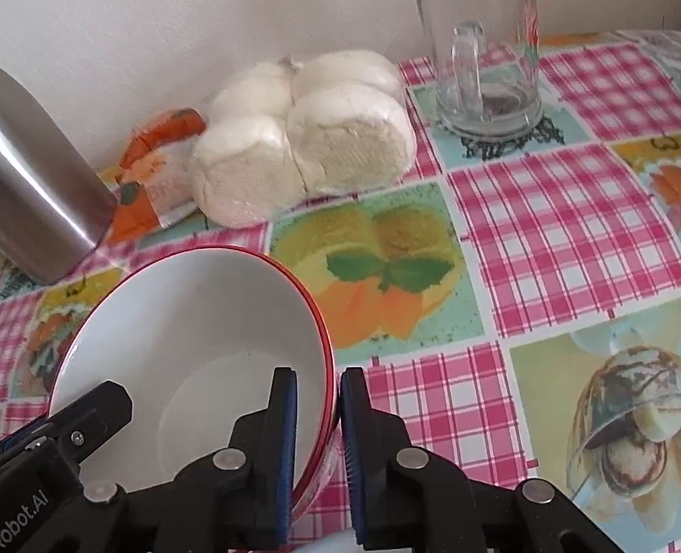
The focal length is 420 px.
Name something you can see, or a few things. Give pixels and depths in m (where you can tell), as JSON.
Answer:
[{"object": "glass mug", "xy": [483, 53]}, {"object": "table", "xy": [571, 228], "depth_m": 0.208}]

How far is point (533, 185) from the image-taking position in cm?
23.7

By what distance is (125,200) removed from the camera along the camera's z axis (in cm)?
28.9

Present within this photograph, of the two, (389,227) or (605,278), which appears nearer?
(605,278)

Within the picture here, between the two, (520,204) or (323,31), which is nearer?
(520,204)

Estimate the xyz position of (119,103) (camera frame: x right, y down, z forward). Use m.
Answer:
(-0.257, -0.205, 0.406)

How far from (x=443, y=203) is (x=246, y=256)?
5.78 inches

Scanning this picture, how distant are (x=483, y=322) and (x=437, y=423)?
55mm

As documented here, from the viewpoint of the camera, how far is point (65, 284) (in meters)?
0.322

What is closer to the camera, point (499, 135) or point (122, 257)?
point (499, 135)

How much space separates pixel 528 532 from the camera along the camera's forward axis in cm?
5.7

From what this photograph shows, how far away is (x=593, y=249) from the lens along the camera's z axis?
197 mm

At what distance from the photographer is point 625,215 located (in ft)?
0.661

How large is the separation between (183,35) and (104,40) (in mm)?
91

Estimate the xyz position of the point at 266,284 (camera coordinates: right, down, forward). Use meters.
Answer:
(-0.026, 0.003, 0.145)

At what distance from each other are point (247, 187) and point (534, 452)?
8.57 inches

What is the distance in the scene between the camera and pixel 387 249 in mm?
238

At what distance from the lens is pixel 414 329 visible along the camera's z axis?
20.5 centimetres
